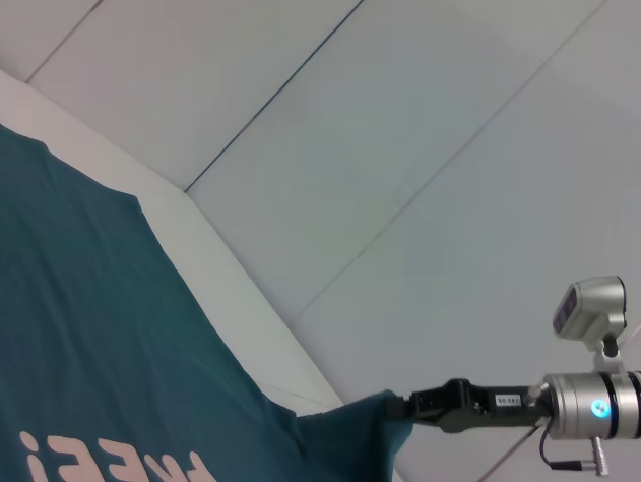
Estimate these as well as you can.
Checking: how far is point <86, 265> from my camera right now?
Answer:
Approximately 57.7 cm.
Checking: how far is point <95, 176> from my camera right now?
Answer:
Approximately 82.8 cm.
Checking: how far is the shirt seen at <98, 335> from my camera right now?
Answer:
Approximately 48.9 cm.
